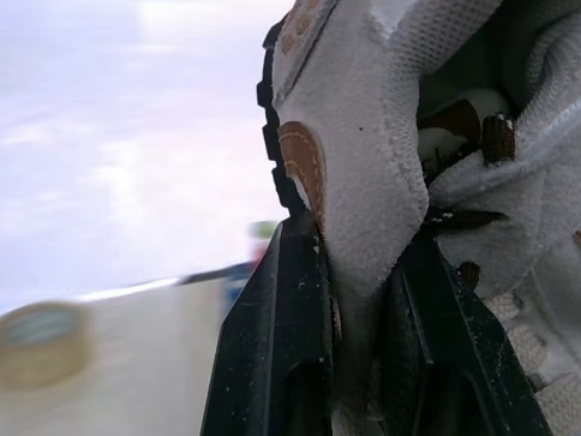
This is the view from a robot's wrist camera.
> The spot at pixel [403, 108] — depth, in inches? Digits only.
2.6
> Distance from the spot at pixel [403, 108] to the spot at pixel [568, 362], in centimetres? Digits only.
6.5
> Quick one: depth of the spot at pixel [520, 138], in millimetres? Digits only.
71
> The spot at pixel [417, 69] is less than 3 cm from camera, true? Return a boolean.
False
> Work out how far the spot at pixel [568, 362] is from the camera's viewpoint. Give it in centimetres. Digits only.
9.3
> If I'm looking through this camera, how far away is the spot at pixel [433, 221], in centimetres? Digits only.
7.7
